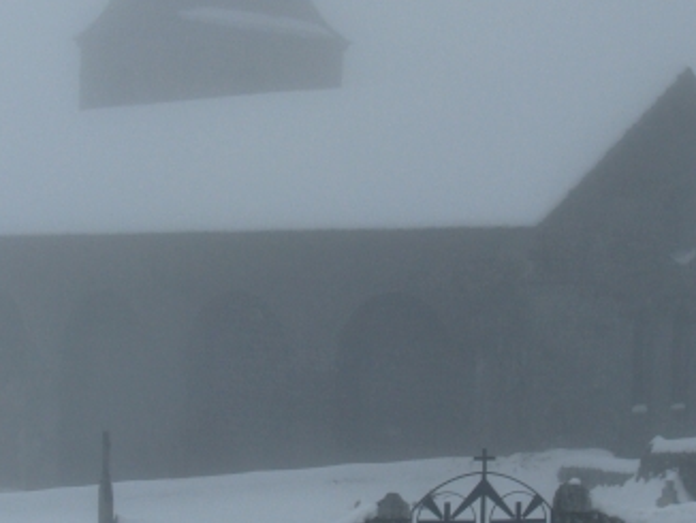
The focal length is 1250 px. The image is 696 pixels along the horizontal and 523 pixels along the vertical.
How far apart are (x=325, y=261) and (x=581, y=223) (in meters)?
4.79

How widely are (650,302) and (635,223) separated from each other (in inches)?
60.4

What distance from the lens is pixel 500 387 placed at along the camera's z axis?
23.0 metres

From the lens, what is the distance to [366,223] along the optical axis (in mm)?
22980

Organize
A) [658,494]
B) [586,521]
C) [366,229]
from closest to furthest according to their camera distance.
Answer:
[586,521]
[658,494]
[366,229]

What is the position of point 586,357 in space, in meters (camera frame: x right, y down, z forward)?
(4.39, 1.77, 23.10)

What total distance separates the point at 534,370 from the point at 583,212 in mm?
3054

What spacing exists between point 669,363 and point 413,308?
5113 mm

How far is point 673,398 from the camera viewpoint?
24.0 m

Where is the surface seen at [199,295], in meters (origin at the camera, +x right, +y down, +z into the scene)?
(-2.78, 0.64, 23.34)

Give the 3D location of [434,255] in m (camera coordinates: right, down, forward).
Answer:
(1.59, -0.12, 22.83)

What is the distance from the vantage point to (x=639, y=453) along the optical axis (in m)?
23.2

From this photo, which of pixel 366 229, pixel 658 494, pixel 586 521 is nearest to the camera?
pixel 586 521

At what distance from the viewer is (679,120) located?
78.5ft

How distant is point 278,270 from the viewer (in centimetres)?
2306

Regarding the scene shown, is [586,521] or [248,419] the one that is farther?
[248,419]

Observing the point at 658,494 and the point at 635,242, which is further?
the point at 635,242

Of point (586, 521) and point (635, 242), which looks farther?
point (635, 242)

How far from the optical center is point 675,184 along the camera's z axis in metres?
23.9

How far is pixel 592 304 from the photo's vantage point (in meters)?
23.1

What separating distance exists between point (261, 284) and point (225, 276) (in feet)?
2.36

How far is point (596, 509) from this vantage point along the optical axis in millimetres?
13276

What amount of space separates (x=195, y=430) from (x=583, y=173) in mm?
8702
